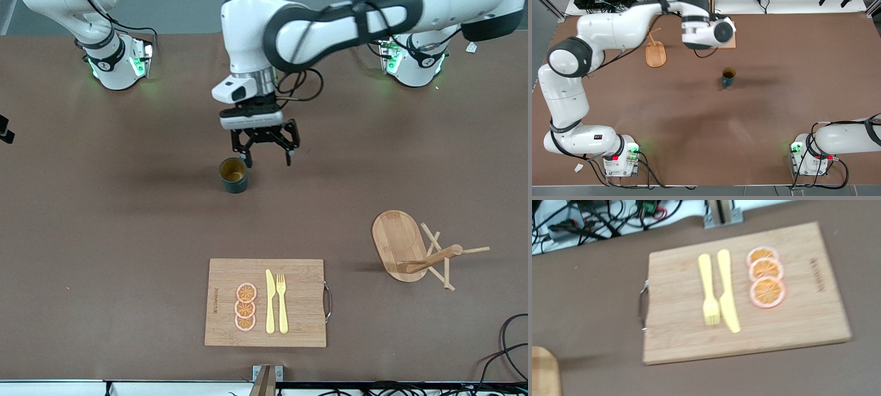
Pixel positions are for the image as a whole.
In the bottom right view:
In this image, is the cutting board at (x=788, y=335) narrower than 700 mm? Yes.
